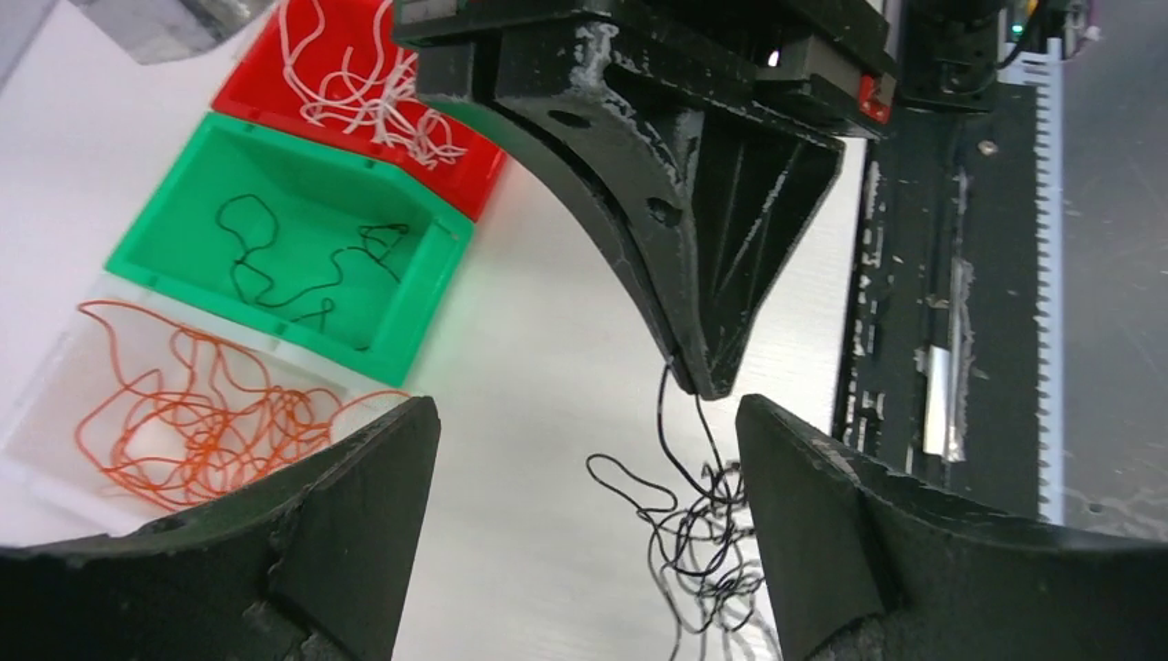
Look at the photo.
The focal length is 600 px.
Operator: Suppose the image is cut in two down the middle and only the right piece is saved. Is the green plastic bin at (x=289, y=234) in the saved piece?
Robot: no
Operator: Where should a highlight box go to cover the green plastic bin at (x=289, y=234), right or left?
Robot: left
